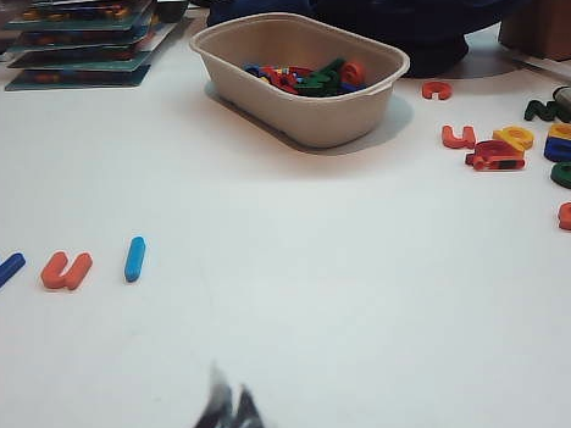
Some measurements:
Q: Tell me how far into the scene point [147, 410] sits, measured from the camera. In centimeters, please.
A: approx. 24.2 centimeters
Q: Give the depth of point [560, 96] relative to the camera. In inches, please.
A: approx. 16.9 inches
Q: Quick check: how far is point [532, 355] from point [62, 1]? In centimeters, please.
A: approx. 51.4 centimeters
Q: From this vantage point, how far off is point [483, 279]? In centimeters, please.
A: approx. 29.2 centimeters
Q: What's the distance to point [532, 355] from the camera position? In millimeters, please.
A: approx. 254 millimeters
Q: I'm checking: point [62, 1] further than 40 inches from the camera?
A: no
